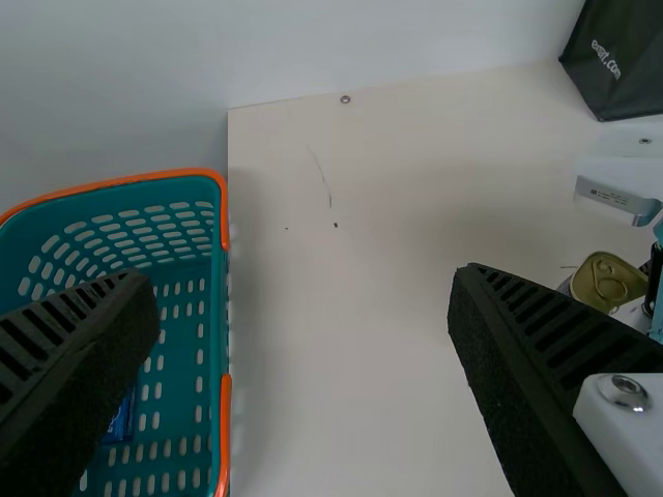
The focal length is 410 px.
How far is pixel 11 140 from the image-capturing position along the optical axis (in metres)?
0.573

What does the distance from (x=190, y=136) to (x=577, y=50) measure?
0.553 metres

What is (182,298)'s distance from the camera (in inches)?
23.57

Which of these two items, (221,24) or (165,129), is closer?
(221,24)

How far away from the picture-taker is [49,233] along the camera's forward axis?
1.602 feet

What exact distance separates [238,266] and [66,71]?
0.331 m

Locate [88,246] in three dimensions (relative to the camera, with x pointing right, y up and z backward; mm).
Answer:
(-325, -6, -537)

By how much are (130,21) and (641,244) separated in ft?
2.024

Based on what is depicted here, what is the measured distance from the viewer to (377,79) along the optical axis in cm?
56.8

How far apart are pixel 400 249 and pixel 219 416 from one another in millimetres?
249

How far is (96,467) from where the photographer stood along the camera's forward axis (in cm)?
49.5

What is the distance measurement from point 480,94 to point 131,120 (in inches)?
19.38

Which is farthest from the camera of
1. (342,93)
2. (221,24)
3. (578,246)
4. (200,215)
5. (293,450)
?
(342,93)

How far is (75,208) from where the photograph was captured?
485mm

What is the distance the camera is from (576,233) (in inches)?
17.38

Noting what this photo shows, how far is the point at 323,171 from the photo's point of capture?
20.20 inches

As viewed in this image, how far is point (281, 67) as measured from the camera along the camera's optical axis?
0.532m

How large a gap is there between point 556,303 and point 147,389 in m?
0.569

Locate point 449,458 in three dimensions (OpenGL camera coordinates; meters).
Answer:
(0.102, -0.188, -0.348)

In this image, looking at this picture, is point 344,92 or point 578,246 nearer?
point 578,246

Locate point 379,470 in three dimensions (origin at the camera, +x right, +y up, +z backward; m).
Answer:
(0.042, -0.199, -0.348)

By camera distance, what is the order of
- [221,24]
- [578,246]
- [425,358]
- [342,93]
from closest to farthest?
[425,358] < [578,246] < [221,24] < [342,93]

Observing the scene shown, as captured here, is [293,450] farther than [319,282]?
No
